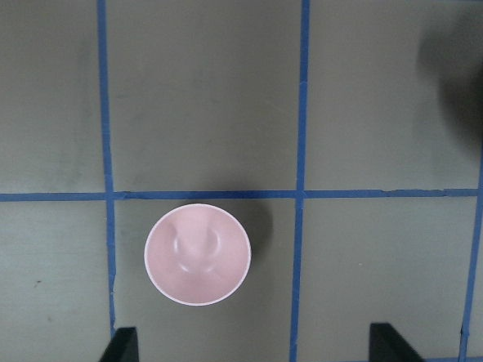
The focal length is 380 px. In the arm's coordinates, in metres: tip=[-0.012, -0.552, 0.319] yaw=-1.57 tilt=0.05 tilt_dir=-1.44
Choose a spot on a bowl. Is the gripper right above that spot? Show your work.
Bowl: at (197, 245)
Where the gripper would land: (222, 221)
Error right in the image ~ -0.032 m
Error up in the image ~ -0.032 m
Image right, in the arm's axes = (cos(yaw), sin(yaw)) = (cos(-1.57), sin(-1.57)) = (0.001, -1.000)
Image up, in the arm's axes = (-sin(yaw), cos(yaw)) = (1.000, 0.001)
Move = error right * image right + error up * image up = -0.032 * (0.001, -1.000) + (-0.032) * (1.000, 0.001) = (-0.032, 0.032) m
Goal = tip + move = (-0.012, -0.552) + (-0.032, 0.032) = (-0.044, -0.520) m
Length of the move = sqrt((-0.032)**2 + 0.032**2) = 0.045 m
Lined up (within 0.02 m)? 0.045 >= 0.02, so no
